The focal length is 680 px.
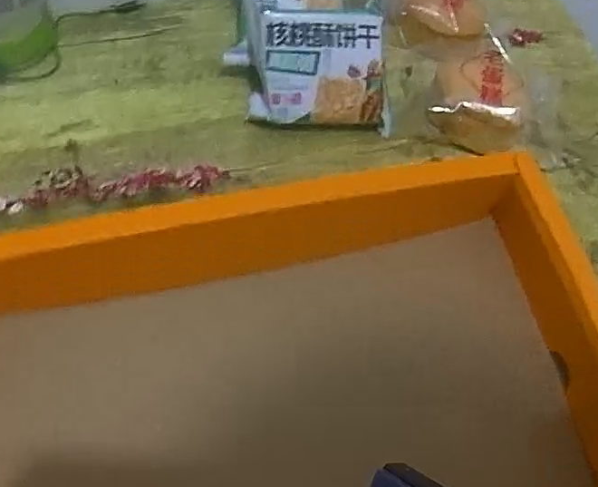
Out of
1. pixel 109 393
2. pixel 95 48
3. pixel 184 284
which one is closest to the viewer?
pixel 109 393

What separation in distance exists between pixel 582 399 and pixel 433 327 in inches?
3.88

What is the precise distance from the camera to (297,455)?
0.34 meters

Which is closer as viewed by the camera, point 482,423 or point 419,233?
point 482,423

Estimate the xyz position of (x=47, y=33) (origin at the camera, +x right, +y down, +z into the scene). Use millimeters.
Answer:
(-179, -160, 463)

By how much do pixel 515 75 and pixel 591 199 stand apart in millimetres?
103

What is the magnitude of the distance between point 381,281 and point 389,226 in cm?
3.3

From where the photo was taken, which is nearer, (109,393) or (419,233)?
(109,393)

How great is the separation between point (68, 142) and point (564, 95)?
39.0 cm

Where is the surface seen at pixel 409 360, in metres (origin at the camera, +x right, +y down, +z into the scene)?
(0.063, 0.064, 0.374)

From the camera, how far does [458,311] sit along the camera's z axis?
39.4cm

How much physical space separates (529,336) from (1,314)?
31.0cm

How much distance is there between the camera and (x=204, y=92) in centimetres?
47.2

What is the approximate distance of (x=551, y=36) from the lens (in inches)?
22.33

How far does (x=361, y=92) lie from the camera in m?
0.45

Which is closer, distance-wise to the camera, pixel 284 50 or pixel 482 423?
pixel 482 423

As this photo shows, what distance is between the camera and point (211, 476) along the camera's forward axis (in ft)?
1.06

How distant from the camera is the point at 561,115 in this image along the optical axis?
50.9cm

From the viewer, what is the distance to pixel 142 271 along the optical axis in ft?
1.19

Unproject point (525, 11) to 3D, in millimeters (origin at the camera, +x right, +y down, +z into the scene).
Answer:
(216, -213, 581)

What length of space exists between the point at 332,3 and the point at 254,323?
0.867 ft

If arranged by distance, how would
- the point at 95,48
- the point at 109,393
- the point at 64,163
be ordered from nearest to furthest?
the point at 109,393 < the point at 64,163 < the point at 95,48

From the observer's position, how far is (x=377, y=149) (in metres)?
0.46
